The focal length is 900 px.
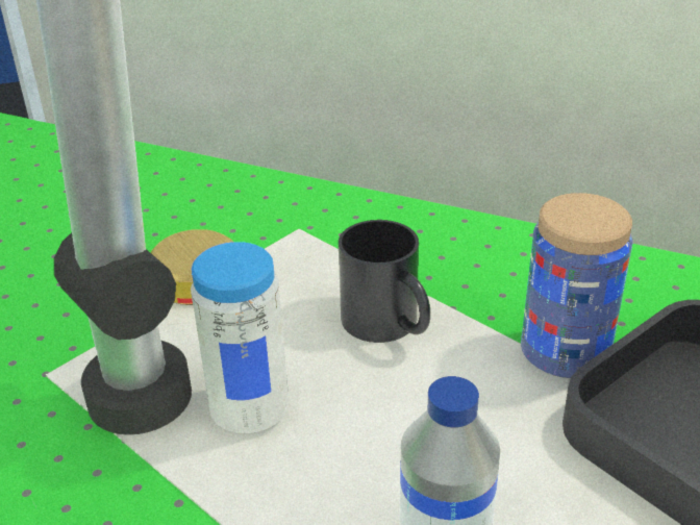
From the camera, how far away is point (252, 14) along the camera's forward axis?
1195 mm

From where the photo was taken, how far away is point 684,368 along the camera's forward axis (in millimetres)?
755

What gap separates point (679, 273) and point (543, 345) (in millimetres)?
217

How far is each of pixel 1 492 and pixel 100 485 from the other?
7.4 centimetres

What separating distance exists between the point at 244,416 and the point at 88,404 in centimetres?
12.8

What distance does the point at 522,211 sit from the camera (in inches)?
46.82

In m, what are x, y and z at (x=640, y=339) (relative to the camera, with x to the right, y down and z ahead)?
(0.238, 0.063, 0.740)

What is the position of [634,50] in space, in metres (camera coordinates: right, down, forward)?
(0.320, -0.238, 1.014)

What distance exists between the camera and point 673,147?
105.6 centimetres

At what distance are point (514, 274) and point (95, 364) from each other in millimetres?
403

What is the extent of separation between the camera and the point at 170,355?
734 mm

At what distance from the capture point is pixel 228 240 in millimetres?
871

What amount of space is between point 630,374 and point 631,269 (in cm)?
16.1

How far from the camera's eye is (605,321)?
0.716m

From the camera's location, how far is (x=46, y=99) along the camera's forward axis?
1.443 metres

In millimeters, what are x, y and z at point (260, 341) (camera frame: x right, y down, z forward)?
(-65, 57, 654)

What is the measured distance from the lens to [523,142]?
1133 mm
